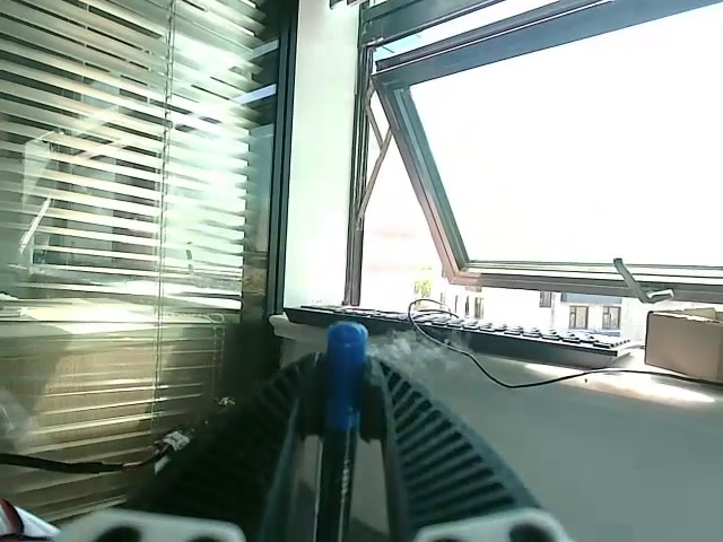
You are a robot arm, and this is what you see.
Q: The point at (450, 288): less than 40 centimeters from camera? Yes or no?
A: no
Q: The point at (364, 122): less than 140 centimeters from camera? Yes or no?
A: yes
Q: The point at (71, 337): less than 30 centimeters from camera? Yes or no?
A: no
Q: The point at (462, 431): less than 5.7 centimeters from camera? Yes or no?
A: no
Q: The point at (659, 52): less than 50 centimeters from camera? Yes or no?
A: no
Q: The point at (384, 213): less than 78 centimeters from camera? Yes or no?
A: no
